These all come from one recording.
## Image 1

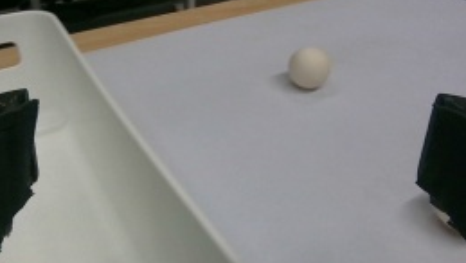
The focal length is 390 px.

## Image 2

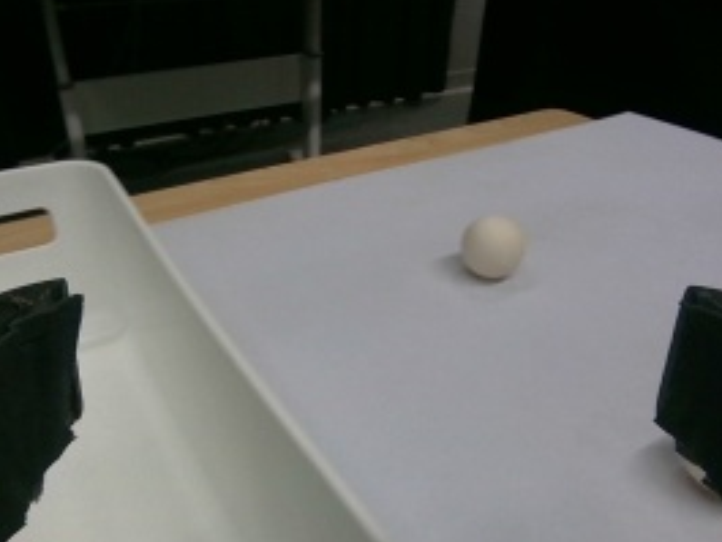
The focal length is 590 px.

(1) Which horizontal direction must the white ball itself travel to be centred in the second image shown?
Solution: left
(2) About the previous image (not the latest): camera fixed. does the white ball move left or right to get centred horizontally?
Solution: left
